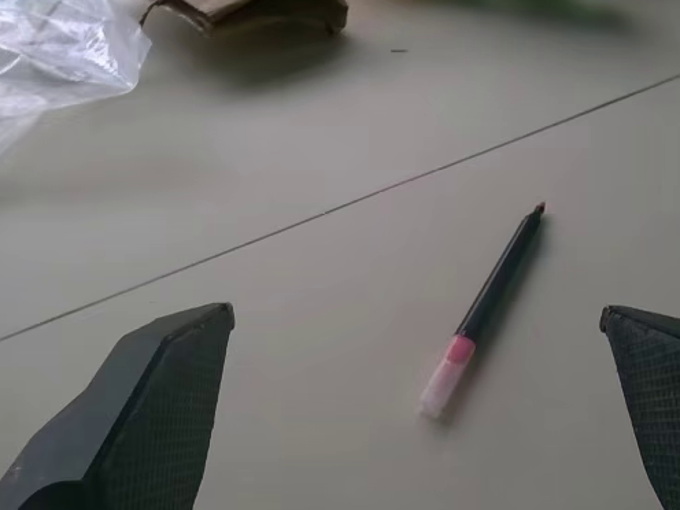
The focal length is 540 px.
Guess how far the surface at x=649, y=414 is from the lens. 84 mm
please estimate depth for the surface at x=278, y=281 231 mm
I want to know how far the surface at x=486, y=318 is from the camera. 212 mm
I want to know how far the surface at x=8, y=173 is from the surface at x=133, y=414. 266 mm
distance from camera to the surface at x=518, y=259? 234 mm
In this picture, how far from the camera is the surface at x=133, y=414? 64 mm
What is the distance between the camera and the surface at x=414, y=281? 230 mm
